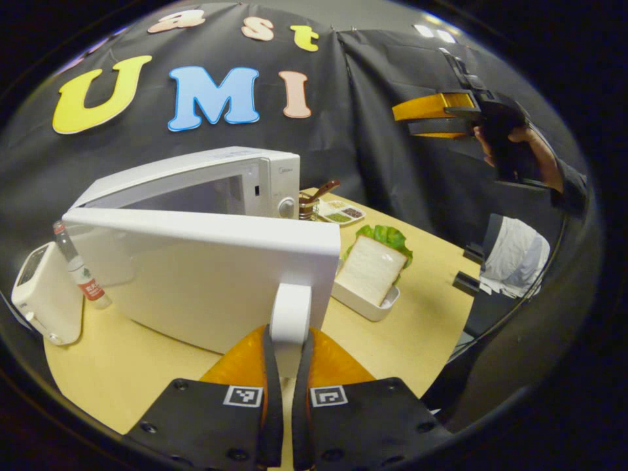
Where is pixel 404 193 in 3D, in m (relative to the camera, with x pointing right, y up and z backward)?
(0.498, 0.259, -1.045)

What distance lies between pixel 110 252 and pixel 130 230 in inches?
2.42

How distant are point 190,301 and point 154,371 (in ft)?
0.788

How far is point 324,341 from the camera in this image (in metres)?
0.110

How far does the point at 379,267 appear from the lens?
1.204ft

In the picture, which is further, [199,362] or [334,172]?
[334,172]

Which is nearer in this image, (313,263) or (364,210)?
(313,263)

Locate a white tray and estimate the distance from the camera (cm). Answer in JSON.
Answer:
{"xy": [367, 304], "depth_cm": 35.5}

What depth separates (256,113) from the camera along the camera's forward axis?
0.675m

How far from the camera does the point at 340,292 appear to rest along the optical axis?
39.9 cm

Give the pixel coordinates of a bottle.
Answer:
[82, 269]

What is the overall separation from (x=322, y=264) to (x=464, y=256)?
69.1 cm

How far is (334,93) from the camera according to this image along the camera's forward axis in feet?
2.806

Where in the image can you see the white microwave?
[235,180]

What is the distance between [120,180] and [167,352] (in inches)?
14.27

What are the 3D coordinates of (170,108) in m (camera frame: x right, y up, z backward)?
(-0.438, 0.476, -0.427)

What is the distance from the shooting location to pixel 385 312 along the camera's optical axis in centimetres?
34.6

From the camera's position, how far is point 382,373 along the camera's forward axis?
0.260 m

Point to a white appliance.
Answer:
(46, 301)

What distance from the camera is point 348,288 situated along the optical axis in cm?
38.5

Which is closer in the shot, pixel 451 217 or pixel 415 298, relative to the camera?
pixel 415 298
